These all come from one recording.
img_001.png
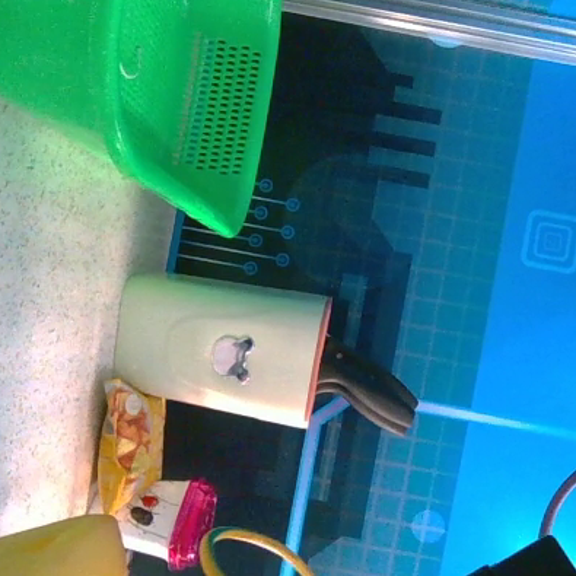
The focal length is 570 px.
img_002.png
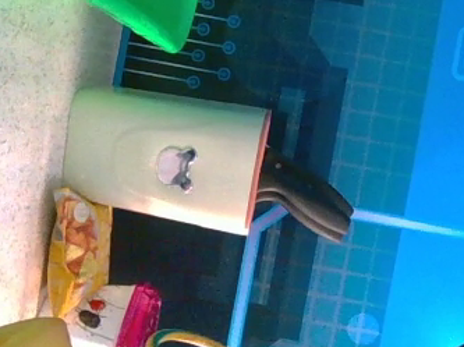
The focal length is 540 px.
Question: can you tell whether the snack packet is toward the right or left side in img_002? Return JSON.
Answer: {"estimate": "left"}

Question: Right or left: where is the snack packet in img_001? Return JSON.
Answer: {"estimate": "left"}

